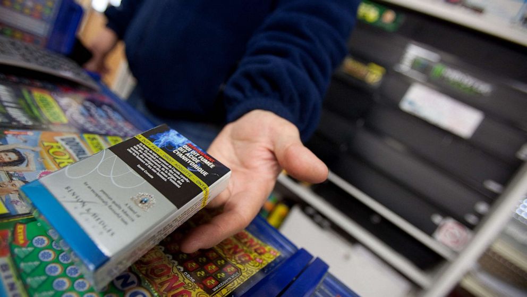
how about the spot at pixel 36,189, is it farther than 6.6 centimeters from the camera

yes

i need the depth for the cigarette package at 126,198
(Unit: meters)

0.137 meters

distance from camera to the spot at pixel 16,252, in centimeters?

13.1 centimeters

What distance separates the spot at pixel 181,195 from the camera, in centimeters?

14.4 centimeters

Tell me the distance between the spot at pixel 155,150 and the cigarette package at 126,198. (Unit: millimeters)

31 millimeters

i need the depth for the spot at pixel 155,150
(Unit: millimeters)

160 millimeters

